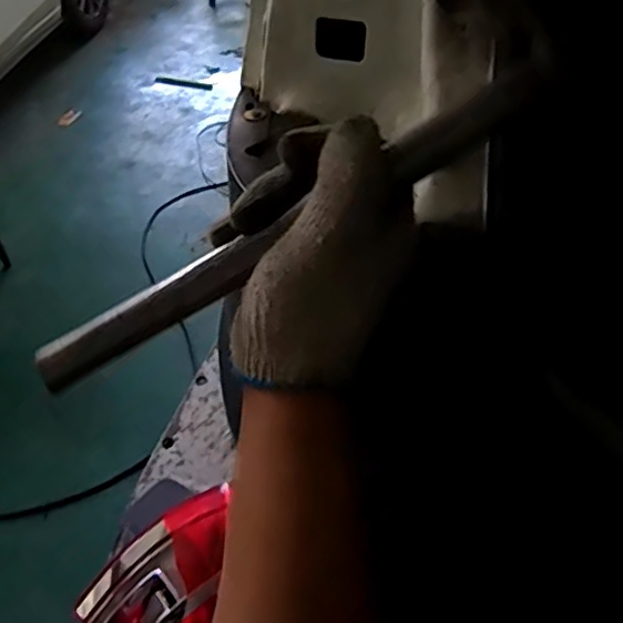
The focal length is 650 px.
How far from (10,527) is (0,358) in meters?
0.475

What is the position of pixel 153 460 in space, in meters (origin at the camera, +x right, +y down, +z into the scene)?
(-0.283, 0.262, 1.179)

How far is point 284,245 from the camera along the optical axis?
0.966ft

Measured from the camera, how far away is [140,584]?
93.9 cm

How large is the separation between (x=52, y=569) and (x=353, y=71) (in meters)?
1.531

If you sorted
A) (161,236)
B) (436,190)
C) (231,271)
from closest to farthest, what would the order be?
(231,271) → (436,190) → (161,236)

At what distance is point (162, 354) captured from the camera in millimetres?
1776

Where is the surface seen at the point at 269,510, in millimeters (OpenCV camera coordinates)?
(-22, 101, 347)

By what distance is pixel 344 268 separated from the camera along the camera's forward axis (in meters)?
0.300

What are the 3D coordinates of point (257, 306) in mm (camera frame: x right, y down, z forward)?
(-25, -3, 302)

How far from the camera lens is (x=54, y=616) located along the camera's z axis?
5.276 feet

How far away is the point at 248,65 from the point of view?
545mm

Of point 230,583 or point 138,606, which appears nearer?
point 230,583

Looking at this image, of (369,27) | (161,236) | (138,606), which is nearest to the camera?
(369,27)

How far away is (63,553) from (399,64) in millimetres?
1548

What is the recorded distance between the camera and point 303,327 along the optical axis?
300 mm

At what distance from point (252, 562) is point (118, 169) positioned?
2.672m

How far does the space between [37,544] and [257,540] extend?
1.488 m

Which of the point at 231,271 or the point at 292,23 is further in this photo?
the point at 292,23

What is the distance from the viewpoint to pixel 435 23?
14.49 inches

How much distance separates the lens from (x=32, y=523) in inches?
64.94

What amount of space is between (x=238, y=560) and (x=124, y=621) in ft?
2.239

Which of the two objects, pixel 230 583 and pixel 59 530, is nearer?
pixel 230 583
